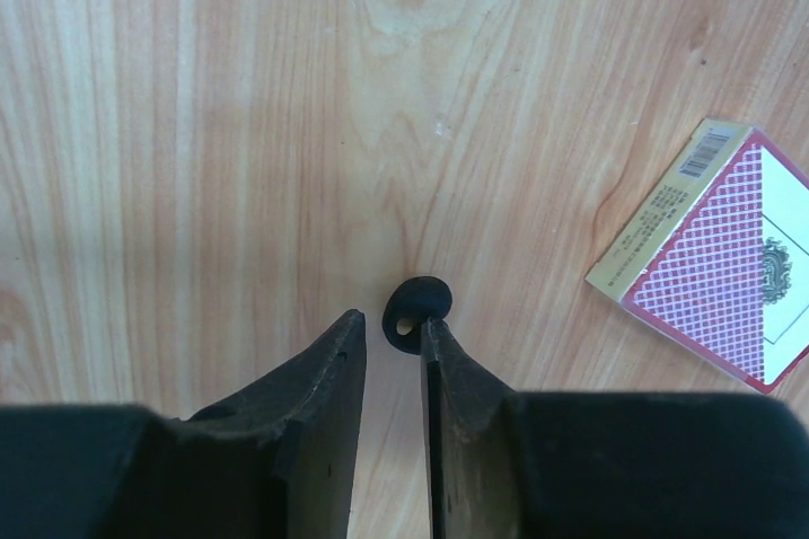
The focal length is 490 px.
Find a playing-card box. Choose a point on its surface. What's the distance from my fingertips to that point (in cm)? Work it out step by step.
Where the fingertips would meet: at (390, 326), depth ≈ 14.9 cm
Playing-card box: at (742, 255), depth ≈ 15.7 cm
Forward = object depth - fingertip depth = 15.7 - 14.9 = 0.8 cm
Right of the fingertips ≈ 11.5 cm
Down from the fingertips ≈ -2.2 cm
Total distance = √(forward² + right² + down²) = √(0.8² + 11.5² + (-2.2)²) = 11.7 cm
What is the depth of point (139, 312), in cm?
14.1
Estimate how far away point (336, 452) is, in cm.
10.3
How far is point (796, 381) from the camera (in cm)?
22.2
